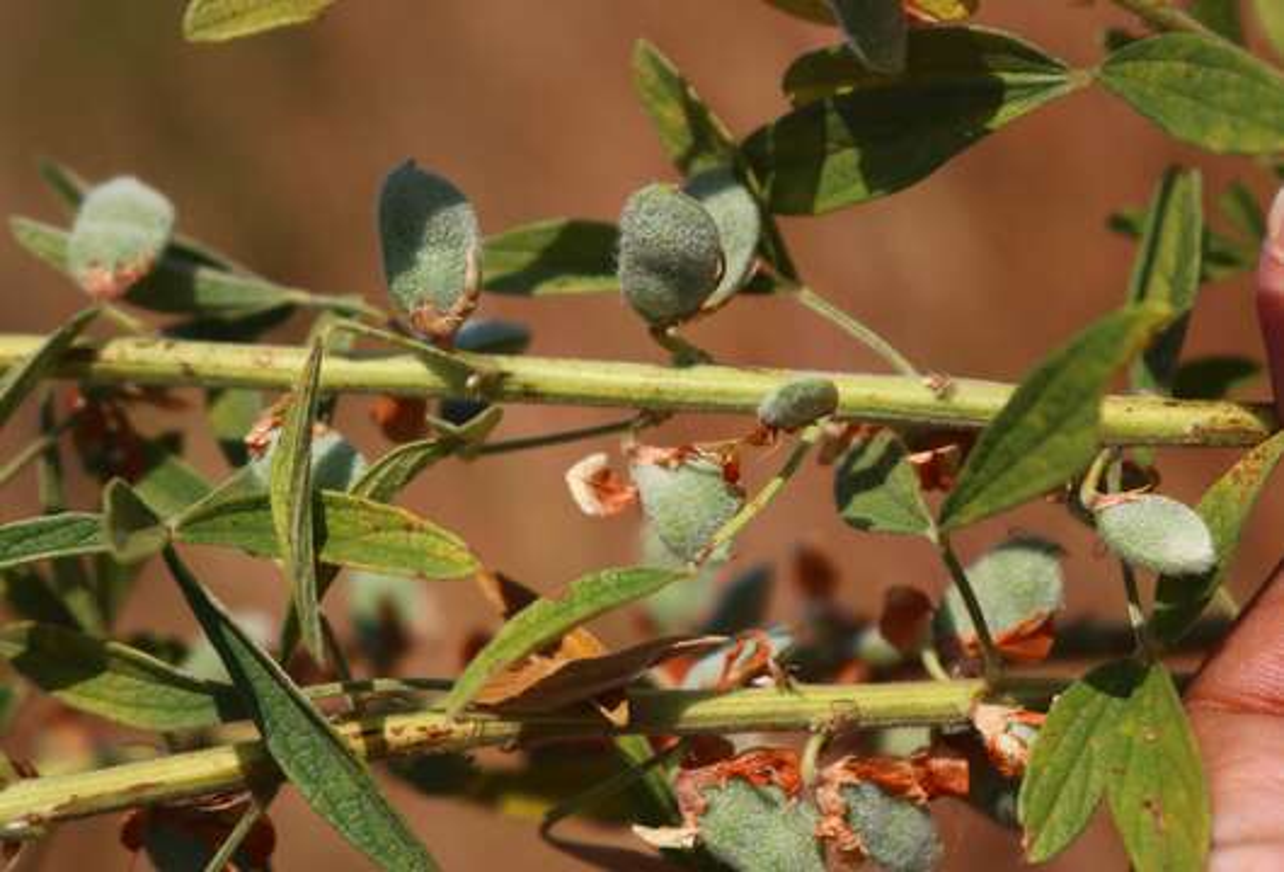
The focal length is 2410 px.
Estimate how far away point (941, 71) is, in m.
0.14
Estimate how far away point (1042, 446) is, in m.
0.12
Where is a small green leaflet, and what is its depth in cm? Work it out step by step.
Position in the image: (902, 122)
Opposite edges: (764, 182), (1050, 56)
Apparent span = √((1050 - 764)² + (182 - 56)²) = 313 px
Physical span ≈ 1.9 cm
Distance = focal length × physical span / apparent span = 2410 × 1.9 / 313 = 14.6 cm
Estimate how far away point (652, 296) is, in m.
0.14
